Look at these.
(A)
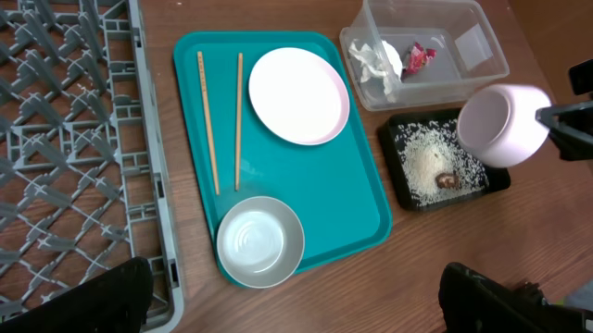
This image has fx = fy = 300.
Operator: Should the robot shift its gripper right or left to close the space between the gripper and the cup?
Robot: right
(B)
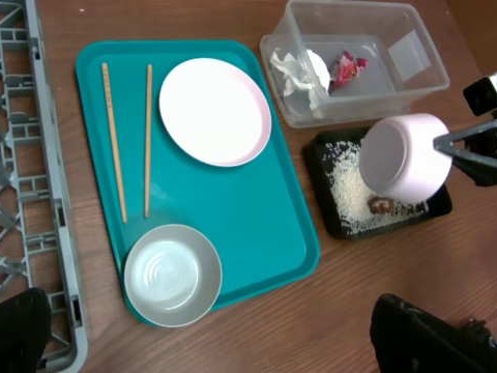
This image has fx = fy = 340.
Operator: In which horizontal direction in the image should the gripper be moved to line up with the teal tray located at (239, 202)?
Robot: right
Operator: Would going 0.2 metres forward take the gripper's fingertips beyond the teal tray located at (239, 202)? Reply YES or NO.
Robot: NO
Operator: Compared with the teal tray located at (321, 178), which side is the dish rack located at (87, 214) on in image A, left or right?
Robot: left
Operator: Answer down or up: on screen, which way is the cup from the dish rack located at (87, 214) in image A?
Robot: up
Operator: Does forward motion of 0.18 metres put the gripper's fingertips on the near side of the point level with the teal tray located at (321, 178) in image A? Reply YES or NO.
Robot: YES
